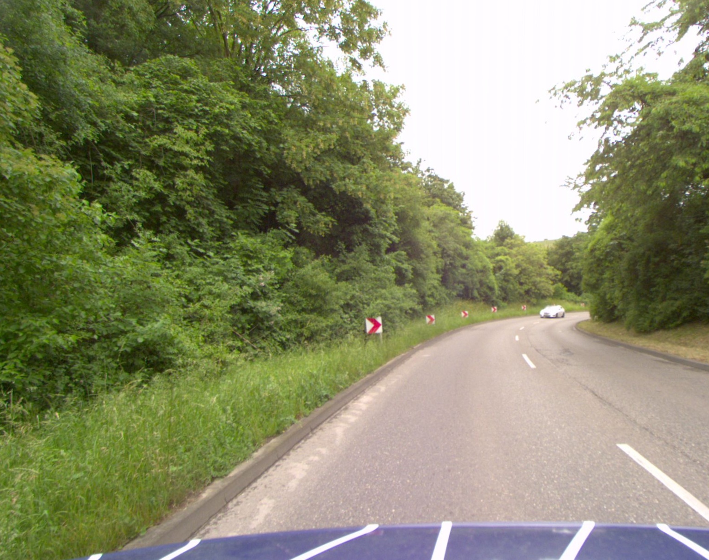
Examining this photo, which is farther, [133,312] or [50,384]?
[133,312]

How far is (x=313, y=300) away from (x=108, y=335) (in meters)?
6.00

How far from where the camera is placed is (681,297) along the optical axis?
13304 mm

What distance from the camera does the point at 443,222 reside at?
116 ft

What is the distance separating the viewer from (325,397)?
6.64m

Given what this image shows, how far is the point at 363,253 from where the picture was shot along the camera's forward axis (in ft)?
51.6

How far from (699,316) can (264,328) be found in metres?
14.4

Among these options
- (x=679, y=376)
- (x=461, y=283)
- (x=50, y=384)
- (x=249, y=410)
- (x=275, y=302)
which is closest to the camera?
(x=249, y=410)

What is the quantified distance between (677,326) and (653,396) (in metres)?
9.92

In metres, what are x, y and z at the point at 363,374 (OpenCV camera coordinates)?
(0.25, 2.03, 9.02)

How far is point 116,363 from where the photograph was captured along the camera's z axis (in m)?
6.46

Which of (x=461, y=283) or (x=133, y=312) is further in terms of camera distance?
(x=461, y=283)

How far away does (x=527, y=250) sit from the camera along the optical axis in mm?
55576

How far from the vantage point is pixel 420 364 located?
12.3 meters

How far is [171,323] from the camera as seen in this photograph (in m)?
8.41

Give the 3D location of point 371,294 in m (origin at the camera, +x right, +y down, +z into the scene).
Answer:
(0.71, 0.53, 14.81)

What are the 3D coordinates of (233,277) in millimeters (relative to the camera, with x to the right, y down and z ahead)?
(-2609, -24, 10566)

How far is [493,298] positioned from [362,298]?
1316 inches

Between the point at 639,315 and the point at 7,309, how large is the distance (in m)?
18.8

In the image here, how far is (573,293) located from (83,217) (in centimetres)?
6915

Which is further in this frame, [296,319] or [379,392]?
[296,319]

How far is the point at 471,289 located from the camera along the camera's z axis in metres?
41.6

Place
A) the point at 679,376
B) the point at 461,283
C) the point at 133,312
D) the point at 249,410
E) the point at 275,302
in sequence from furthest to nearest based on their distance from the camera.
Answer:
the point at 461,283, the point at 275,302, the point at 679,376, the point at 133,312, the point at 249,410
